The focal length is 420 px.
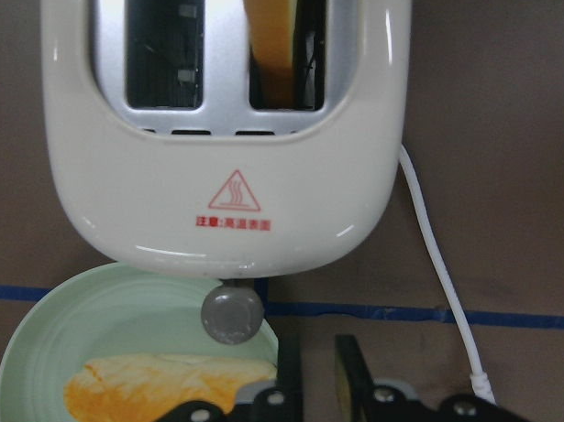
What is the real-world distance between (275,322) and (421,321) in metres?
0.105

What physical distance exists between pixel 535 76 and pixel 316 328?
23.7cm

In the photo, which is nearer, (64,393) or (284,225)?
(284,225)

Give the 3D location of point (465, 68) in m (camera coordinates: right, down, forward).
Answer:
(0.130, -0.101, 0.296)

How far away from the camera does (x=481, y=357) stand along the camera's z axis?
30.5 cm

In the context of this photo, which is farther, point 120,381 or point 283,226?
point 120,381

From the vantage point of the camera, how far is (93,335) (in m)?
0.298

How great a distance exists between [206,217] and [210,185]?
11 mm

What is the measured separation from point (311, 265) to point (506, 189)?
0.695 feet

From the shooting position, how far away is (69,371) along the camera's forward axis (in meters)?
0.299

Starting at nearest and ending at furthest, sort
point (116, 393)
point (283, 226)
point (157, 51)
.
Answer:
point (283, 226) → point (157, 51) → point (116, 393)

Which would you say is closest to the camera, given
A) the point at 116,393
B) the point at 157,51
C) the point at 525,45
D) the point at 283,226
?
the point at 283,226

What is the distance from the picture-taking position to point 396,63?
0.146 metres

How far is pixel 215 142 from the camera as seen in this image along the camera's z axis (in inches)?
5.72

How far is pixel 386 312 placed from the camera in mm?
304

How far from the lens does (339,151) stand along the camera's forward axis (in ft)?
0.478

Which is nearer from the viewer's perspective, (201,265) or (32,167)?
(201,265)

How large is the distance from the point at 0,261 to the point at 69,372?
92 mm

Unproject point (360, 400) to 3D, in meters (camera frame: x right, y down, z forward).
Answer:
(0.021, 0.050, 0.111)

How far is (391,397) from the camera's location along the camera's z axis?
112 mm

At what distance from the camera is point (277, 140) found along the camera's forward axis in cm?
14.5

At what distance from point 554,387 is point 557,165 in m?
0.162

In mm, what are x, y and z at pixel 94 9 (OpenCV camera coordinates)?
(-64, -69, 145)
